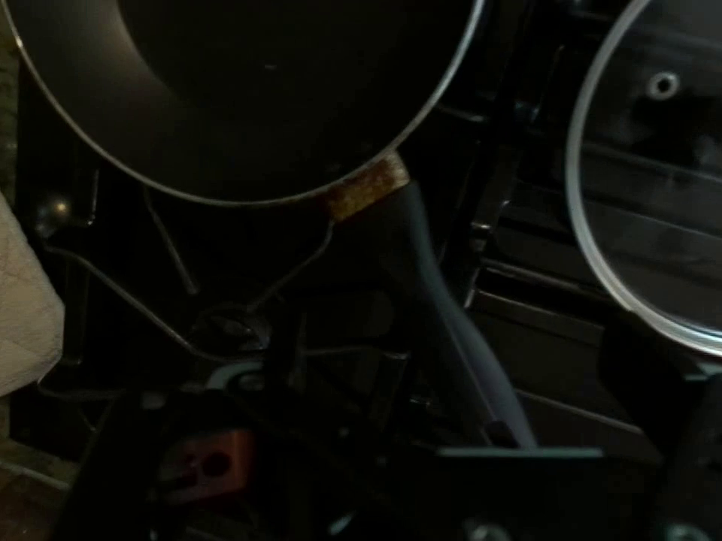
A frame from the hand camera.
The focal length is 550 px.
The spot at (640,155) has a depth from the camera of 25cm.
In the real scene, the spot at (535,454) and the spot at (642,306) are separated by 19cm, point to point.
Taking depth into account, the spot at (640,155) and the spot at (322,194) are 14cm apart.
The distance separating the spot at (388,355) and the spot at (50,318) is roughly 24cm.
From where the picture was taken, the spot at (388,355) is about 32cm away.
Along the camera's viewing axis, the spot at (322,194) is 24cm out.
From the viewpoint of this photo, the spot at (50,318) is 38cm away.
